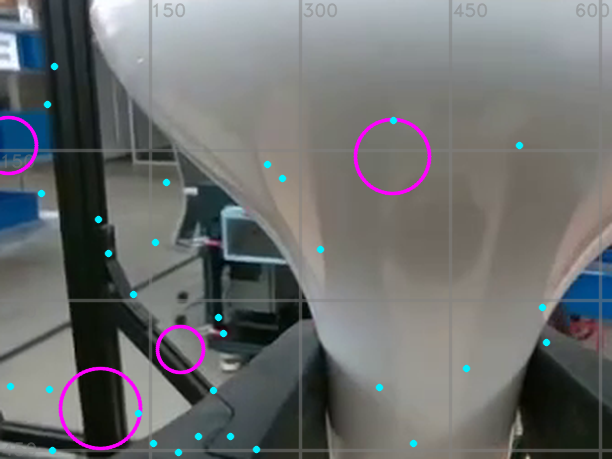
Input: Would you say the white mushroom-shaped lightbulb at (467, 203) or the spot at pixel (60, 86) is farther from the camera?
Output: the spot at pixel (60, 86)
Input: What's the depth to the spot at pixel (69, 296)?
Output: 57.0 centimeters
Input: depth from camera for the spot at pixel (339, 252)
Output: 7.3 centimeters
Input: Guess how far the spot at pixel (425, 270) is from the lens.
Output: 7.0 centimeters
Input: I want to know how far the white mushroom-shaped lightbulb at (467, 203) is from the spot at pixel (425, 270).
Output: 1.1 centimeters
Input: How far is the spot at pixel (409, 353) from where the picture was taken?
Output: 7.7 centimeters
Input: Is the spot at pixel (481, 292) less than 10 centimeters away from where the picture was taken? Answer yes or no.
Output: yes
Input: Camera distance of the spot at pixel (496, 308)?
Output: 7.3 centimeters
